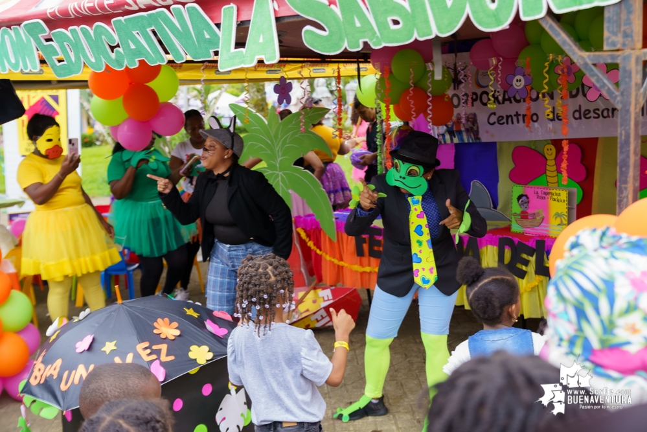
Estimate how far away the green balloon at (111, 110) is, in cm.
455.1
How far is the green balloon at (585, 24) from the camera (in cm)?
330.9
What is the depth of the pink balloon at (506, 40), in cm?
398.2
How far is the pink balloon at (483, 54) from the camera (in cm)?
446.9
